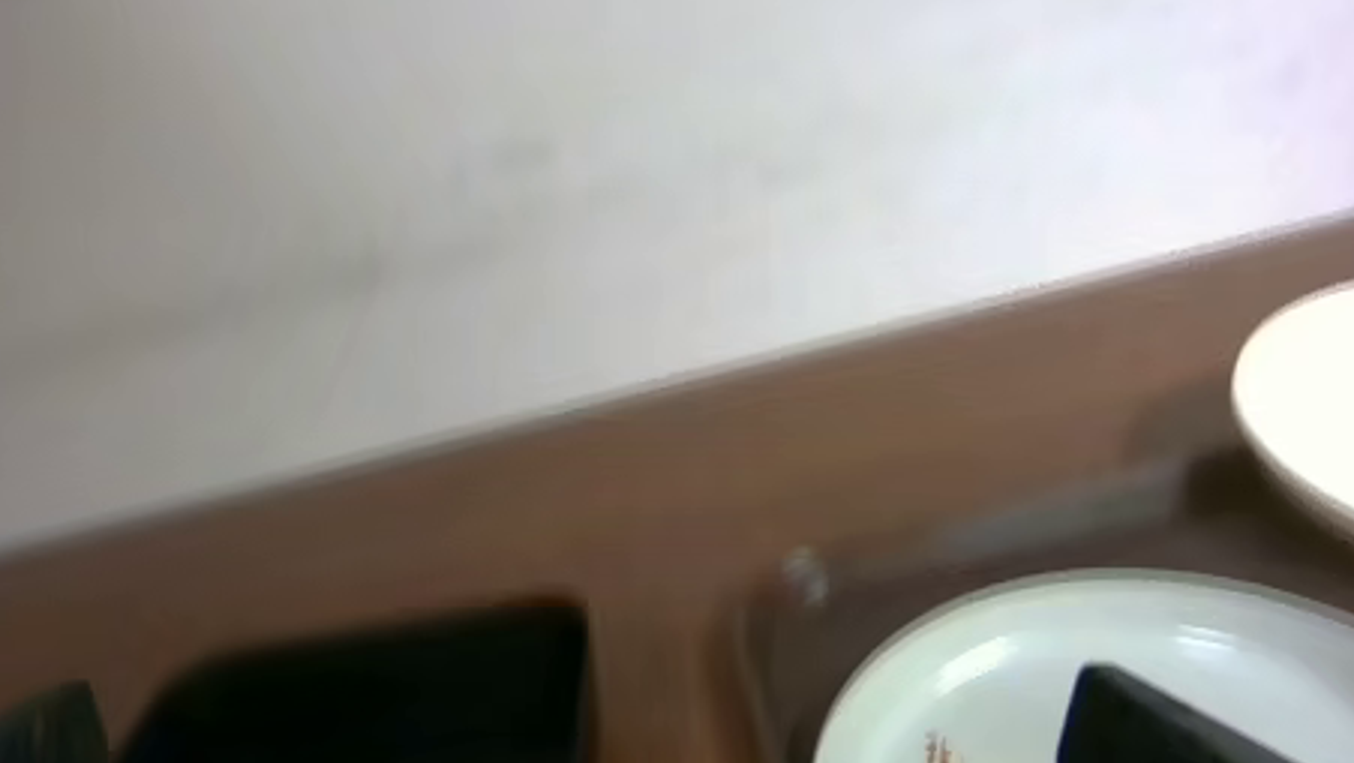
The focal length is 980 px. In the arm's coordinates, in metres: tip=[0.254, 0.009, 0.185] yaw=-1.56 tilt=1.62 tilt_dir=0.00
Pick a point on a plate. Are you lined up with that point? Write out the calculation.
Plate: pixel (1313, 680)
Where the gripper would land if lowered straight down: below the image
Offset right in the image ≈ 0.184 m
Offset up in the image ≈ 0.163 m
Image right, in the arm's axes = (cos(yaw), sin(yaw)) = (cos(-1.56), sin(-1.56)) = (0.011, -1.000)
Image up, in the arm's axes = (-sin(yaw), cos(yaw)) = (1.000, 0.011)
Move = offset right × image right + offset up × image up = 0.184 × (0.011, -1.000) + 0.163 × (1.000, 0.011) = (0.165, -0.182) m
Goal = tip + move = (0.254, 0.009) + (0.165, -0.182) = (0.419, -0.173) m
Length of the move = √(0.165² + (-0.182)²) = 0.246 m
Lined up (within 0.02 m)? 0.246 ≥ 0.02, so no
